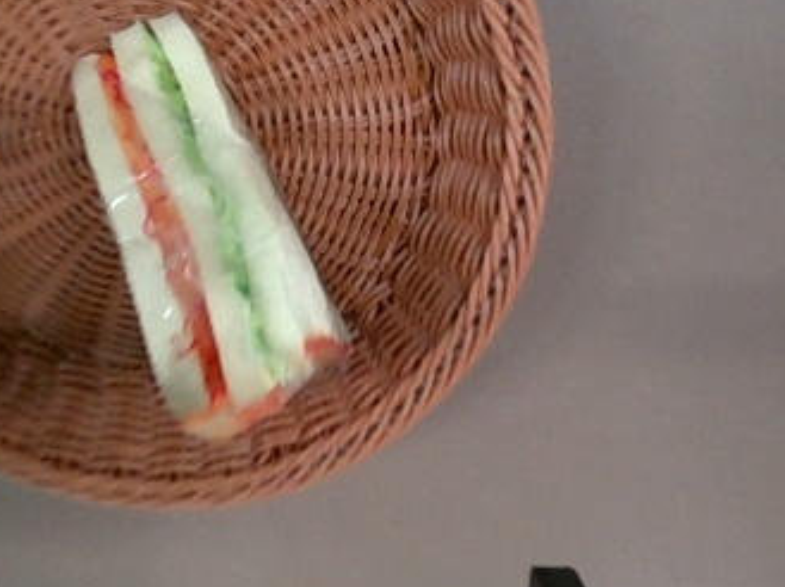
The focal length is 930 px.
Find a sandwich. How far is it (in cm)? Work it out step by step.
Pixel: (239, 318)
Edge pixels: (123, 259), (273, 186)
Size in the image = √((273 - 123)² + (259 - 186)²) = 167 px
True size ≈ 5.5 cm
Depth = focal length · true size / size in the image = 930 · 5.5 / 167 = 30.6 cm
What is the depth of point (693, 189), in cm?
37.5
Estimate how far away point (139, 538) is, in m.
0.453
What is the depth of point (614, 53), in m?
0.356
